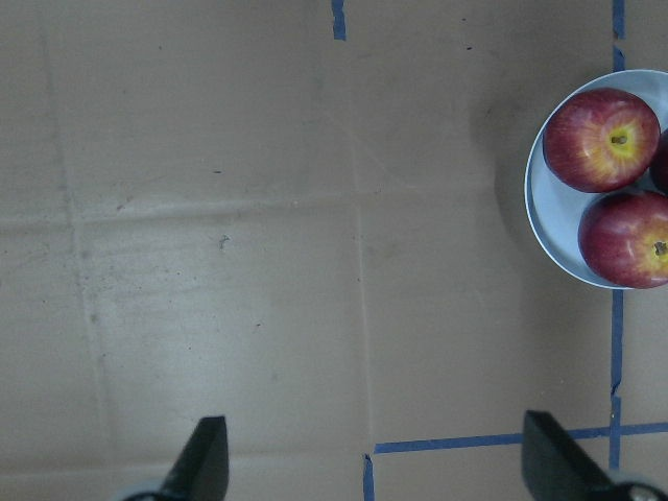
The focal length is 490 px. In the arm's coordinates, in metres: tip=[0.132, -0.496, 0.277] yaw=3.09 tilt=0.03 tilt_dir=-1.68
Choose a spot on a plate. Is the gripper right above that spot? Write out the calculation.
Plate: pixel (555, 206)
Going straight down, the gripper lands at: (350, 290)
Error right in the picture ≈ 0.179 m
Error up in the picture ≈ 0.072 m
Picture right, in the arm's axes = (cos(yaw), sin(yaw)) = (cos(3.09), sin(3.09)) = (-0.999, 0.052)
Picture up, in the arm's axes = (-sin(yaw), cos(yaw)) = (-0.052, -0.999)
Move = error right * picture right + error up * picture up = 0.179 * (-0.999, 0.052) + 0.072 * (-0.052, -0.999) = (-0.183, -0.063) m
Target = tip + move = (0.132, -0.496) + (-0.183, -0.063) = (-0.051, -0.559) m
Length of the move = sqrt((-0.183)^2 + (-0.063)^2) = 0.194 m
Lined up (within 0.02 m)? 0.194 >= 0.02, so no
